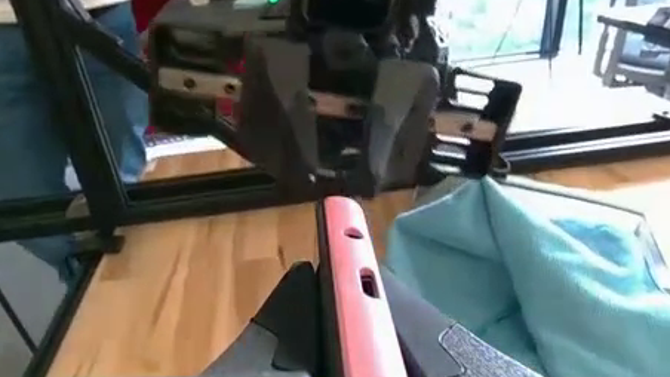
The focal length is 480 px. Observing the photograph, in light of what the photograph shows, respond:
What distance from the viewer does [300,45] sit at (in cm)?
21.6

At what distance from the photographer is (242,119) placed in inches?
8.41

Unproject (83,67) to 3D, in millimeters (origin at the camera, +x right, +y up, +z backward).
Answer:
(-246, 118, -456)

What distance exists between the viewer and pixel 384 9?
22.7 cm

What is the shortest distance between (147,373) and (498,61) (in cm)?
359.1

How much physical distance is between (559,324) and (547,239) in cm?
6.1

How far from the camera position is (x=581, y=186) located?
1.778 ft

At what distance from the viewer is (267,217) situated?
1.754ft

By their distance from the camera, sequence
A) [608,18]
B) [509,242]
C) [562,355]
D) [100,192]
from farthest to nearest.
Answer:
1. [608,18]
2. [100,192]
3. [509,242]
4. [562,355]

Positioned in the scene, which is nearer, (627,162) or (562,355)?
(562,355)

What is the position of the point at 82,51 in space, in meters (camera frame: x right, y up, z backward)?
(-0.248, 0.134, -0.456)

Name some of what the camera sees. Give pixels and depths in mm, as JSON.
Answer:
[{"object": "turquoise microfiber cloth", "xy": [546, 293], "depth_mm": 335}]

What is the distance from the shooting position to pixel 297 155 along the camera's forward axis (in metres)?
0.173

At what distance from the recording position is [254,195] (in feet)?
1.803

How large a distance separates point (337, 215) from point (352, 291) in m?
0.026

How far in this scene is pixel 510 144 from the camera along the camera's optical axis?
2.018 feet

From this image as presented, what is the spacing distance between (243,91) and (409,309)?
6.04 inches

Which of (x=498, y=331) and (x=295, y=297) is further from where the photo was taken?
(x=498, y=331)
